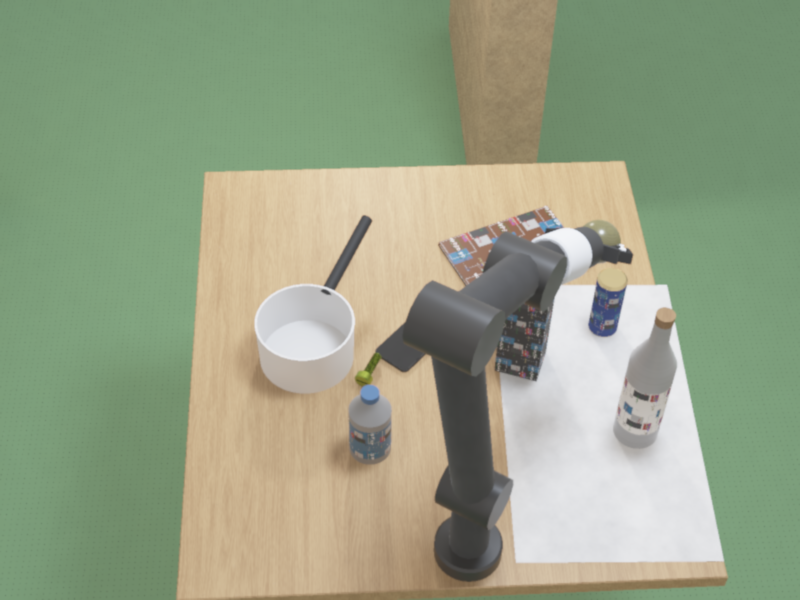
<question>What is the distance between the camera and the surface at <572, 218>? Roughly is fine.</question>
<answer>It's 8 ft away.</answer>
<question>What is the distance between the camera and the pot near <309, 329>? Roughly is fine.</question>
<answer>It's 8 ft away.</answer>
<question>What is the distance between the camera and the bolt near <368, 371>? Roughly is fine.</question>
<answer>It's 7 ft away.</answer>
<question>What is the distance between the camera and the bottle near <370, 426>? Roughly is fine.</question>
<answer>It's 7 ft away.</answer>
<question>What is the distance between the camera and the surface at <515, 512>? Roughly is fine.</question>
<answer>It's 7 ft away.</answer>
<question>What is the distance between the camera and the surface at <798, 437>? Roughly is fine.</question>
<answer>It's 10 ft away.</answer>
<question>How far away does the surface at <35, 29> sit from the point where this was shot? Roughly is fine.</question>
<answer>Roughly 14 ft.</answer>
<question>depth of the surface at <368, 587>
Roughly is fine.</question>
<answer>Somewhere near 6 ft.</answer>
